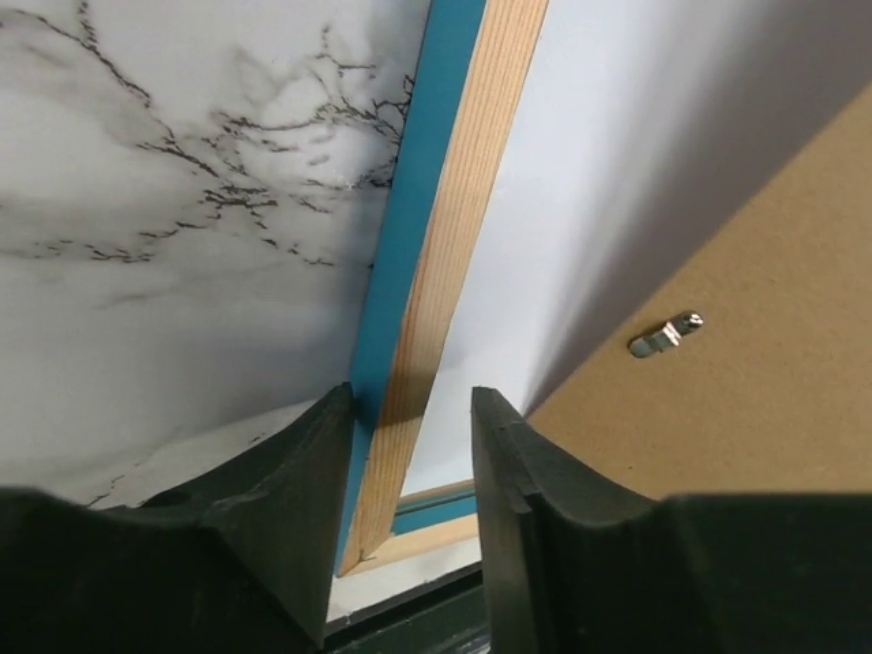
the small metal clip left or right of hand = right
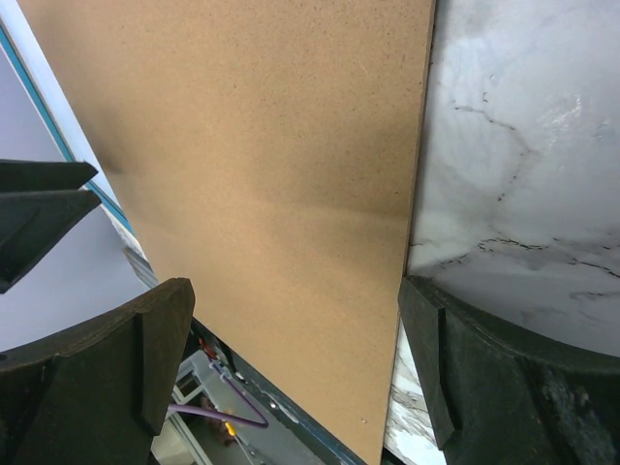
the brown backing sheet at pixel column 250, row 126 left or right of hand = left
